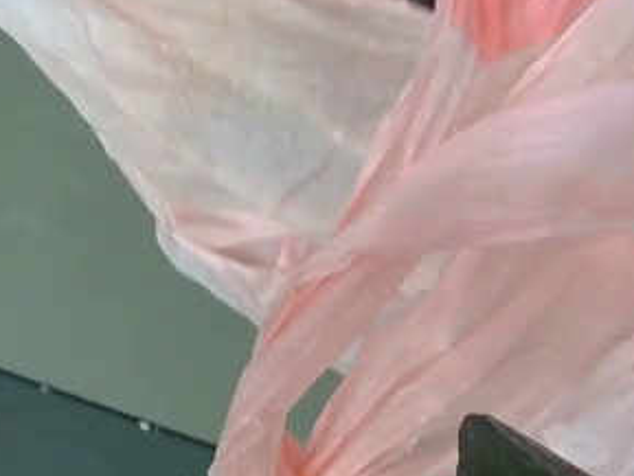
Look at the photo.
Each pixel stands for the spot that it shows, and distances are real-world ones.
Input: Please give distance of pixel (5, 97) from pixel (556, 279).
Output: Roughly 27.4 centimeters
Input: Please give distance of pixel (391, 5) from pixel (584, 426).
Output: Roughly 12.6 centimeters
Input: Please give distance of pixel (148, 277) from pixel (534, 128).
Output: Roughly 23.6 centimeters
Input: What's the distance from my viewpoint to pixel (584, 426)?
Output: Roughly 24.4 centimeters
